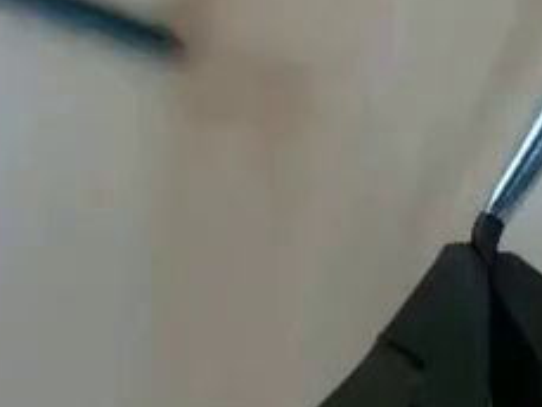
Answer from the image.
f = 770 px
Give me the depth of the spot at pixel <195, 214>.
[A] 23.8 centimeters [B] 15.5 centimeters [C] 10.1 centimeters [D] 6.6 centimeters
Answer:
B
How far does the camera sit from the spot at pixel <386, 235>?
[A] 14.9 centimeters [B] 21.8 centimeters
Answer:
A
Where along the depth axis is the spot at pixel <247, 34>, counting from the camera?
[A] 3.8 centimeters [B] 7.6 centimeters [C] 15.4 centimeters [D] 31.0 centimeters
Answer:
C
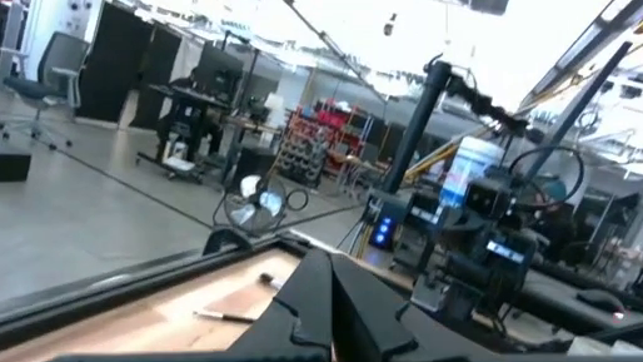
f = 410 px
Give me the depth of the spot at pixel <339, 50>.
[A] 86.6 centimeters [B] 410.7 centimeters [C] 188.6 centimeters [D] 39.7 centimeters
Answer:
B
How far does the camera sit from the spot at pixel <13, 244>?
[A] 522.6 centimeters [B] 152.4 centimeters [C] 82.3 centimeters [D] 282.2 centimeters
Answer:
B
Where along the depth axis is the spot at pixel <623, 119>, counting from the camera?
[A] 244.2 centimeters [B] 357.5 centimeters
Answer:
B
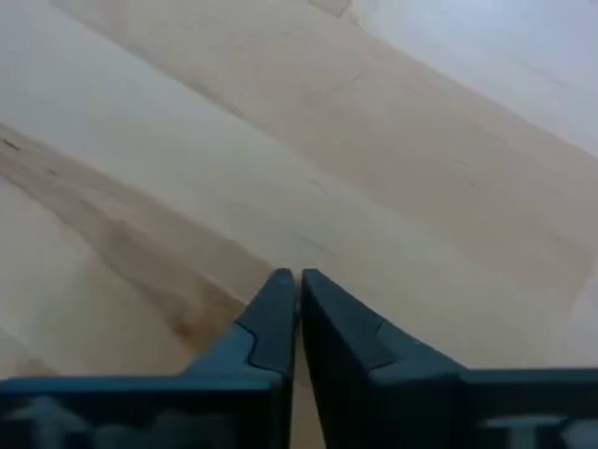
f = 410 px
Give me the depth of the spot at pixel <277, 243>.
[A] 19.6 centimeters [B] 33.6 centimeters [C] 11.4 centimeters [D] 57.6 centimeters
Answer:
C
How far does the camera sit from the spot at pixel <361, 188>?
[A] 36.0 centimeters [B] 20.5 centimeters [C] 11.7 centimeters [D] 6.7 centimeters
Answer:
C
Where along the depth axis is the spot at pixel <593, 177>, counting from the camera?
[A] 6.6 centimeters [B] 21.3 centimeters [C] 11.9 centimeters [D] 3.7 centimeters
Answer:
C
